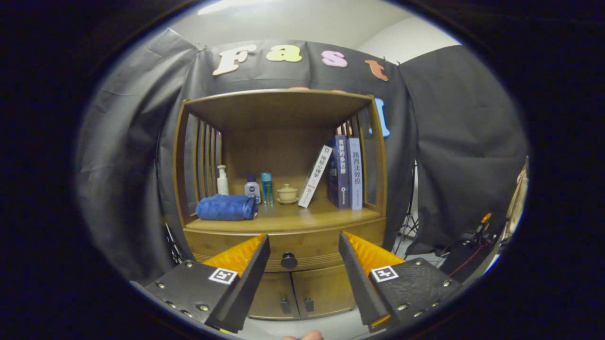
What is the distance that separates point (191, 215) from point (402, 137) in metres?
1.170

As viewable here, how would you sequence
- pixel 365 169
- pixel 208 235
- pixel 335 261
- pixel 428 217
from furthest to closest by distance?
pixel 428 217
pixel 365 169
pixel 335 261
pixel 208 235

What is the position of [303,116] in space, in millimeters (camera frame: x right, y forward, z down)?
(-11, 546, -258)

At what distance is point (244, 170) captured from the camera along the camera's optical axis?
2.164 ft

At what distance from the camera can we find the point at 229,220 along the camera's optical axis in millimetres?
379

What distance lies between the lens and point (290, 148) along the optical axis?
27.14 inches

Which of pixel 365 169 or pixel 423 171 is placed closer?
pixel 365 169

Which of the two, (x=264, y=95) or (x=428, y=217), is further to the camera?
(x=428, y=217)

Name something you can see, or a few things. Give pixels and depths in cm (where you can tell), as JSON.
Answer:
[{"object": "pale ceiling", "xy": [302, 21]}, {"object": "wooden cabinet", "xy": [283, 141], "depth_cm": 68.4}]

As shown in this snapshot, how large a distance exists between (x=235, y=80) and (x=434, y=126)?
4.530ft

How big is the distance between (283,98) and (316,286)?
0.634m

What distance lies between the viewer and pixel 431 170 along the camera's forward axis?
0.842 m

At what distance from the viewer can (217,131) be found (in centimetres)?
58.7

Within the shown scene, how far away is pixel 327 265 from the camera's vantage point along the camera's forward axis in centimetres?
34.1

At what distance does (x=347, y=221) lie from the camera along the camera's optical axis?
366 mm

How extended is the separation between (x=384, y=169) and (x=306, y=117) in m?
0.362

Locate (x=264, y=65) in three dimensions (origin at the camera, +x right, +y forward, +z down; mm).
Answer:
(-263, 709, -804)

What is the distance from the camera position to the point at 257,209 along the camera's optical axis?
1.725 ft
